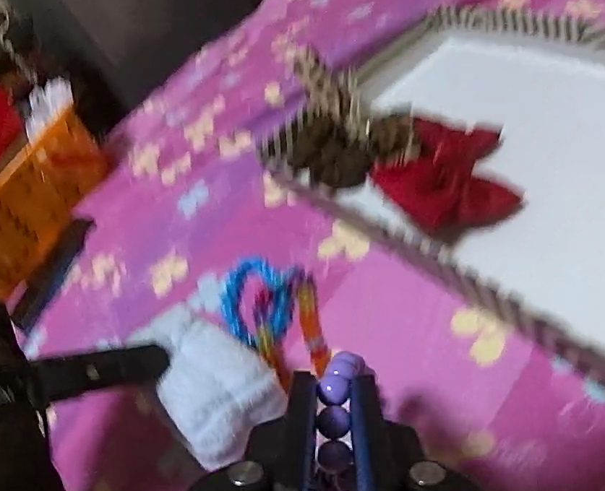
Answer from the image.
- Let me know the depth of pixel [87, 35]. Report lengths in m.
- 1.076 m
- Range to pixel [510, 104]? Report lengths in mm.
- 277 mm
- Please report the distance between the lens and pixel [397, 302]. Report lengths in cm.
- 22.6 cm
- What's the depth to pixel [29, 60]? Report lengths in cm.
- 98.0 cm
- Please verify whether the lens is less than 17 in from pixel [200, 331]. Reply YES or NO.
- YES
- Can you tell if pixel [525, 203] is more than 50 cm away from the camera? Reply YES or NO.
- NO
